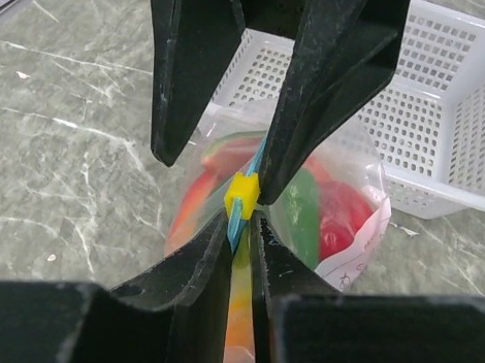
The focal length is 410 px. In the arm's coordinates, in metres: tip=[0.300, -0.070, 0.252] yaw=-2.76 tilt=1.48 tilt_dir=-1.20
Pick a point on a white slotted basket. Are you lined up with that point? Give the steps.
White slotted basket: at (450, 124)
Where the gripper would land if lowered straight down: (241, 218)
Offset right in the picture ≈ 0.260 m
Offset up in the picture ≈ 0.265 m
Picture right, in the arm's axes = (cos(yaw), sin(yaw)) = (cos(-2.76), sin(-2.76)) = (-0.928, -0.372)
Picture up, in the arm's axes = (-sin(yaw), cos(yaw)) = (0.372, -0.928)
Move = offset right · picture right + offset up · picture up = 0.260 · (-0.928, -0.372) + 0.265 · (0.372, -0.928) = (-0.143, -0.343) m
Target = tip + move = (0.300, -0.070) + (-0.143, -0.343) = (0.157, -0.413) m
Distance to move = √((-0.143)² + (-0.343)²) = 0.372 m
Lined up (within 0.02 m)? 0.372 ≥ 0.02, so no
